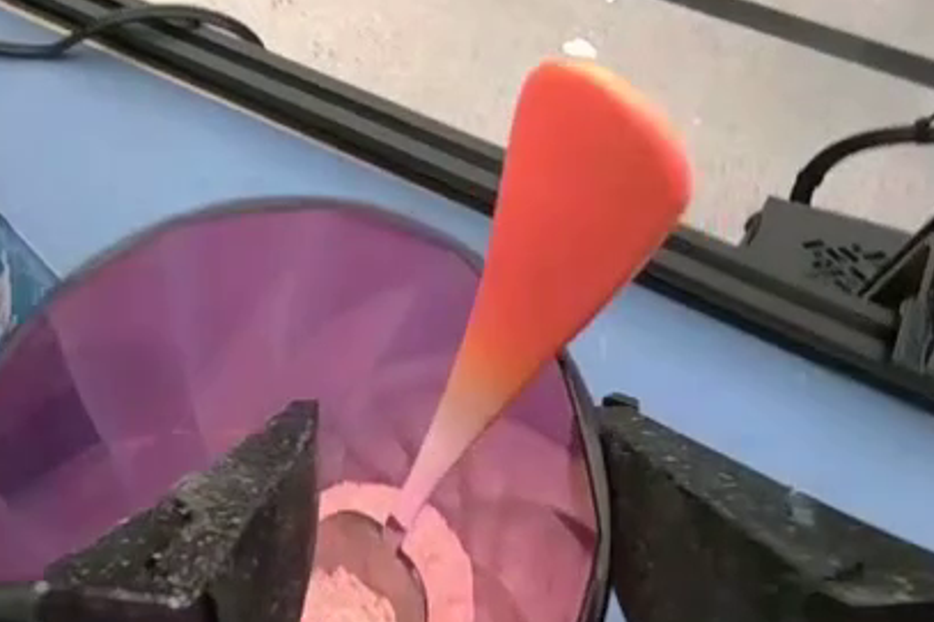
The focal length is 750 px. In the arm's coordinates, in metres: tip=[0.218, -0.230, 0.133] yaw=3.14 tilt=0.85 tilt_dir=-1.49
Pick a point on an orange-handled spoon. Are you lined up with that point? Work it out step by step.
Orange-handled spoon: pixel (524, 297)
Going straight down, the gripper lands at: (448, 426)
Error right in the image ≈ 0.010 m
Error up in the image ≈ 0.008 m
Image right, in the arm's axes = (cos(yaw), sin(yaw)) = (cos(3.14), sin(3.14)) = (-1.000, 0.002)
Image up, in the arm's axes = (-sin(yaw), cos(yaw)) = (-0.002, -1.000)
Move = error right × image right + error up × image up = 0.010 × (-1.000, 0.002) + 0.008 × (-0.002, -1.000) = (-0.010, -0.008) m
Target = tip + move = (0.218, -0.230) + (-0.010, -0.008) = (0.208, -0.238) m
Length of the move = √((-0.010)² + (-0.008)²) = 0.013 m
Lined up (within 0.02 m)? 0.013 < 0.02, so yes
